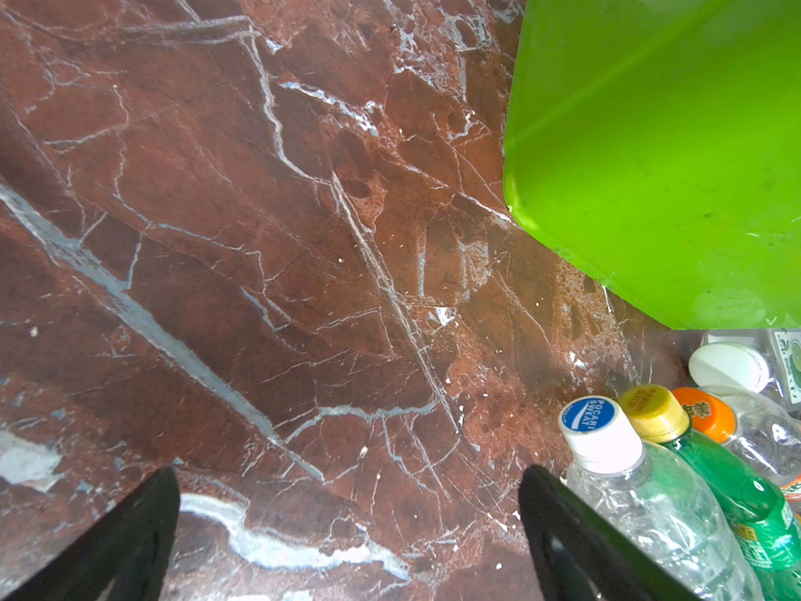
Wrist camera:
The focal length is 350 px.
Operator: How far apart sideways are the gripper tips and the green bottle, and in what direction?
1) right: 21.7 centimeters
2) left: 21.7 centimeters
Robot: 1
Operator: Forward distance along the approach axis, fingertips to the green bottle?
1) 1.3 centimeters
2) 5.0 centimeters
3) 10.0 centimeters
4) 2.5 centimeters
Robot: 2
